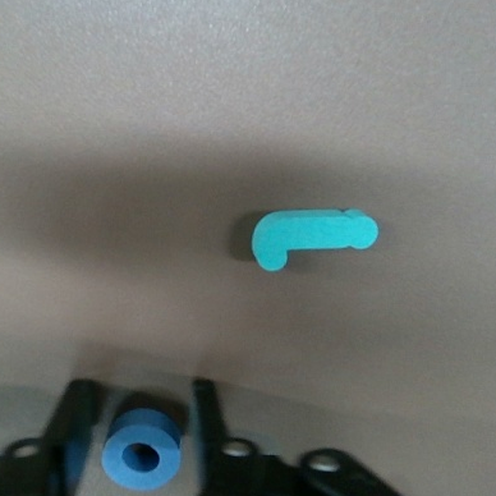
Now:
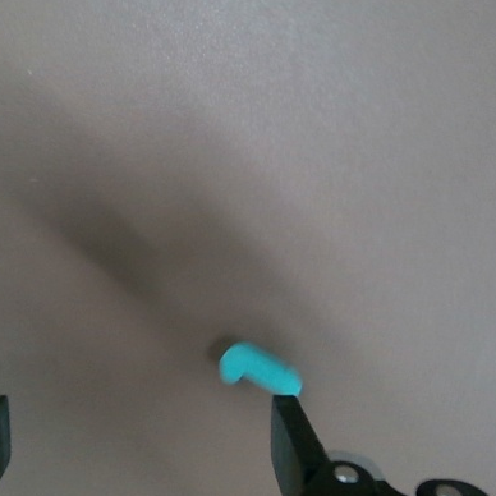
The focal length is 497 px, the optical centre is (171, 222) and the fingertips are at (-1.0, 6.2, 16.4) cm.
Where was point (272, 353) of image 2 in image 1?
[315, 205]
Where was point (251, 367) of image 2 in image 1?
[294, 238]
